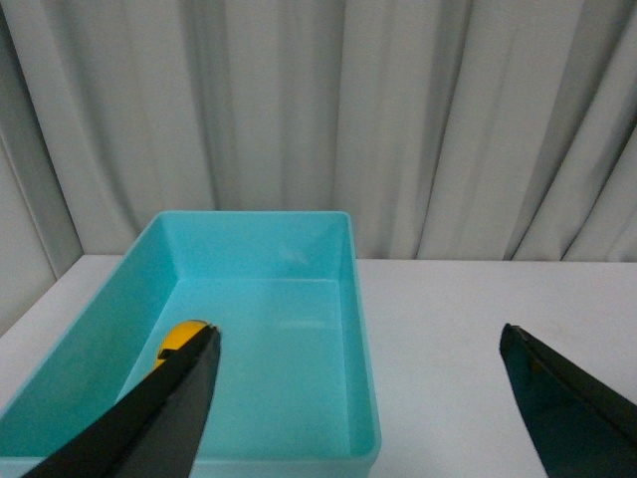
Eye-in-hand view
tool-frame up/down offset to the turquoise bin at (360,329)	Down 14.4 cm.
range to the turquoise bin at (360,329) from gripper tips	21.7 cm.
